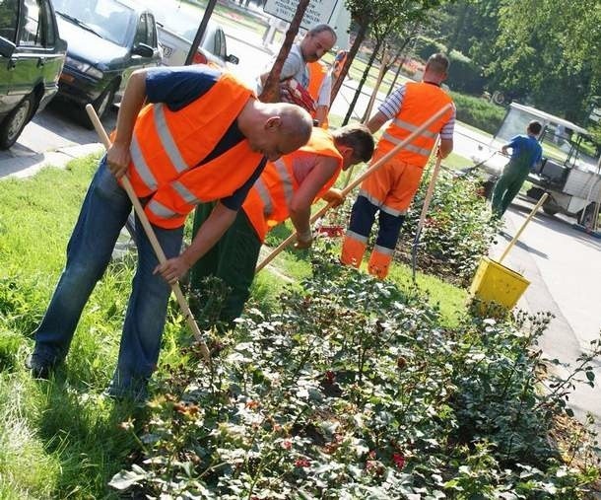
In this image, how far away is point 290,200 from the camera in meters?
5.88

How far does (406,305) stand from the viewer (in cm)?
613

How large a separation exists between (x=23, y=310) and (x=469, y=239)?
836cm

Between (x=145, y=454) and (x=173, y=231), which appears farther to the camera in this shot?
(x=173, y=231)

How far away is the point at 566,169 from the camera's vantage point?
82.5 feet

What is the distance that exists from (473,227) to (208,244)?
8874 mm

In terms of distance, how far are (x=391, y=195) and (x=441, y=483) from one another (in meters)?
4.92

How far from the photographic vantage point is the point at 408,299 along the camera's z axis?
260 inches

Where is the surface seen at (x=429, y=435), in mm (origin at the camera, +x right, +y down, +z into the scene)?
(577, 832, 4594)

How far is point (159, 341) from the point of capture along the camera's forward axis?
4613mm

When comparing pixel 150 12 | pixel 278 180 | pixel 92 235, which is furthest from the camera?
pixel 150 12

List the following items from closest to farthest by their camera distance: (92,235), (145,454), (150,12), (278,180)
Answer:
(145,454), (92,235), (278,180), (150,12)

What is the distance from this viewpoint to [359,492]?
3551 millimetres

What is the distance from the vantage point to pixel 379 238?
29.1 feet

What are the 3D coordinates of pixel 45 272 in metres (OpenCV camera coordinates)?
(-1.38, 0.12, 5.56)

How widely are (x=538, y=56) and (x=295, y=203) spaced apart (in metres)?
65.4

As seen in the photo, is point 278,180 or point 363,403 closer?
point 363,403

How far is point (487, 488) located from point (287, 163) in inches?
95.7

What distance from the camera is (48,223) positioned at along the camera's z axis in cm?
667

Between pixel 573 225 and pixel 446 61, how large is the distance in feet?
61.5

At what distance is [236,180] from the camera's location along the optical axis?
4.47m

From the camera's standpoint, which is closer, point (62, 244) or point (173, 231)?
point (173, 231)

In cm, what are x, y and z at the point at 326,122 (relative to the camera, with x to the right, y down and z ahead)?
(23, -114, 917)
